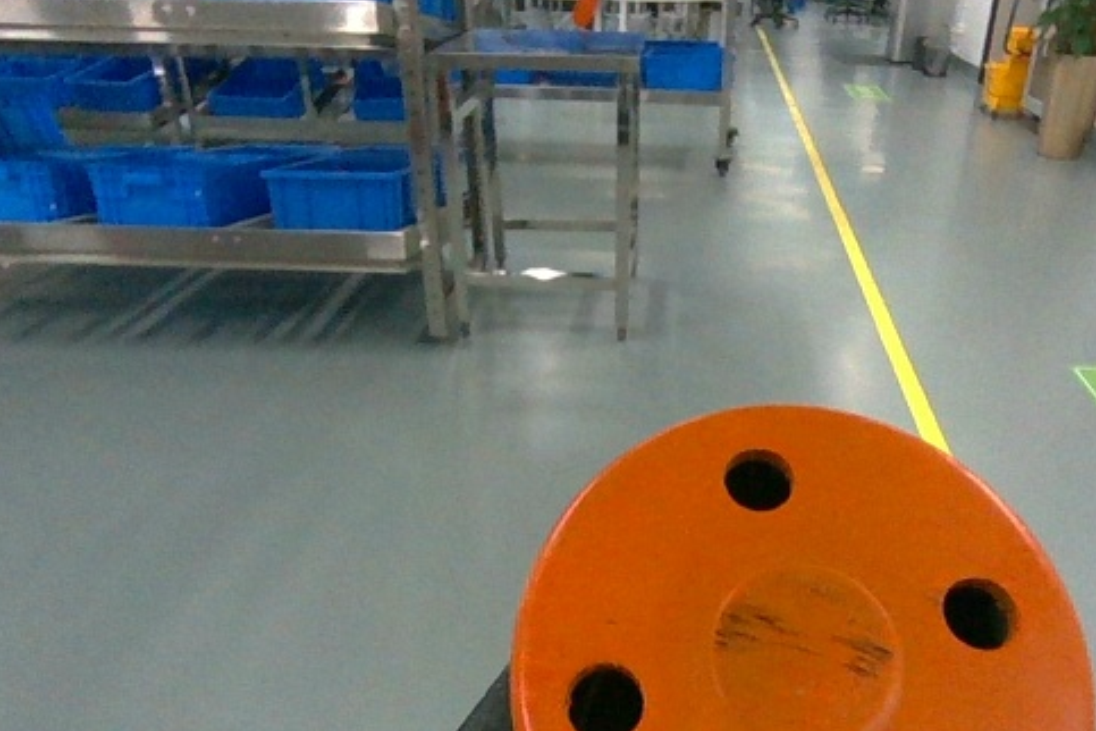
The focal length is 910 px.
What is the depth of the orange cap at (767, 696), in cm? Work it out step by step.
Physical span ≈ 4.5 cm
Edges: (513, 696), (1092, 696)
Apparent span = 1092 − 513 = 579 px
Depth = focal length × physical span ÷ apparent span = 910 × 4.5 ÷ 579 = 7.1 cm
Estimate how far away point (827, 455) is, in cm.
7.0
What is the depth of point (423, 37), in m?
2.26
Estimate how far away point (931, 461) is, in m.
0.07
